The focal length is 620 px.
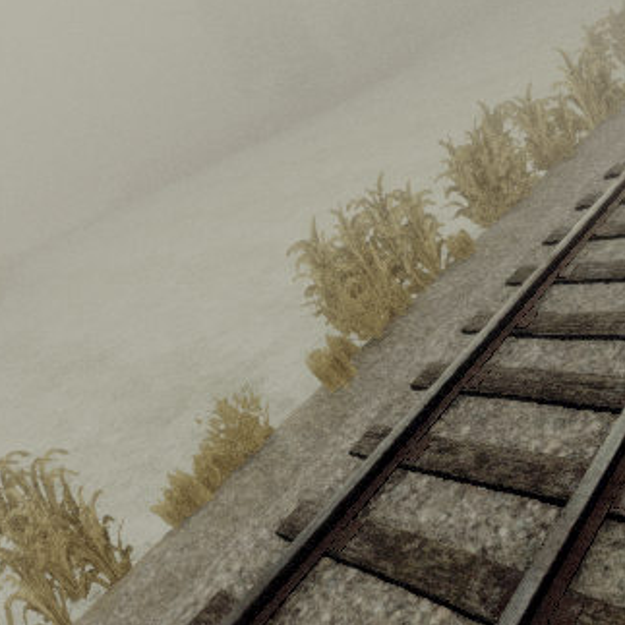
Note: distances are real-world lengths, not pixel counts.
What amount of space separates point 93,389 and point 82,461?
9.37ft

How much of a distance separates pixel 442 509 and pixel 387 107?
30593mm

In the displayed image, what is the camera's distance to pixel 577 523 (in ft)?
12.5

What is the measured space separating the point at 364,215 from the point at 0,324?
17.1 meters

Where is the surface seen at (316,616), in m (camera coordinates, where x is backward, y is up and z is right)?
(-4.13, -1.99, 0.00)

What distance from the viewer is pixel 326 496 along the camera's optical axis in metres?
5.18

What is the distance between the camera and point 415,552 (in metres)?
4.25

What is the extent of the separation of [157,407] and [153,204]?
28298mm

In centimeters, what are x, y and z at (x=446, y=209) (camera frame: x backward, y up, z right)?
(-1381, 223, 279)

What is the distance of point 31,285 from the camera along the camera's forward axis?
2729 centimetres

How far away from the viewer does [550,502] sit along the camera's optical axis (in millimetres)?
4298

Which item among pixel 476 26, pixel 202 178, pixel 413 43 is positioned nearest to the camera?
pixel 202 178

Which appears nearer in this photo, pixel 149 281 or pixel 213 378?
pixel 213 378

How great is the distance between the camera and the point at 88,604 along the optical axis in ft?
20.8

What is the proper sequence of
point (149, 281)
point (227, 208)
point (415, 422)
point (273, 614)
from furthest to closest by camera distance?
point (227, 208), point (149, 281), point (415, 422), point (273, 614)

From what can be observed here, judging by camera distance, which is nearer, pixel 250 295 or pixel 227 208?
pixel 250 295

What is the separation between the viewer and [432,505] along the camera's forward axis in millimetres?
4660

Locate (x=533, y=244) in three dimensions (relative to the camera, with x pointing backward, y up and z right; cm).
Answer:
(-805, 85, 267)

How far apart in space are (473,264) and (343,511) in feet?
15.8

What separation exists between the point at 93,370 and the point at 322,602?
407 inches

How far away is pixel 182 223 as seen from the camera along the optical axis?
26.5 metres

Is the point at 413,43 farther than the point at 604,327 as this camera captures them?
Yes
